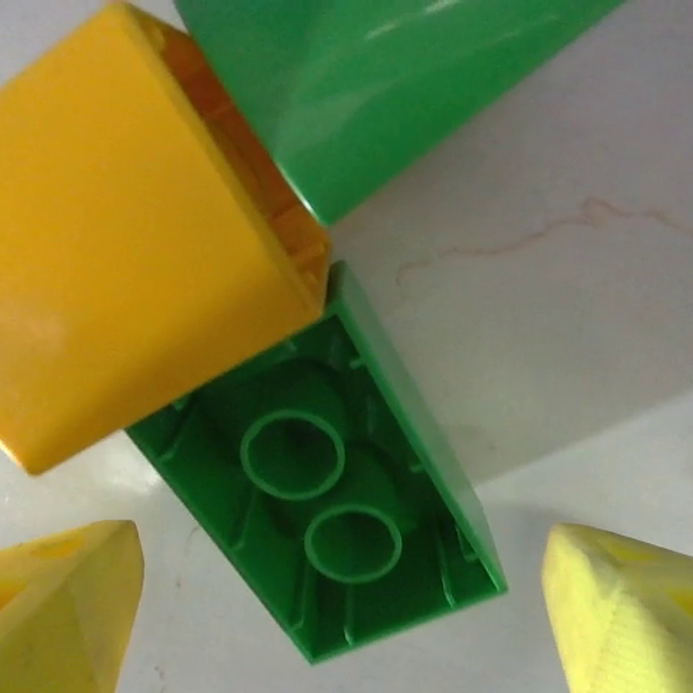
- lateral gap from the jaws to the green lego at <308, 458>: 0.5 centimeters to the left
- vertical TCP jog to the green lego at <308, 458> in wrist frame: 2.5 centimeters up
- camera-to-green lego at <308, 458> distance: 7.6 centimeters
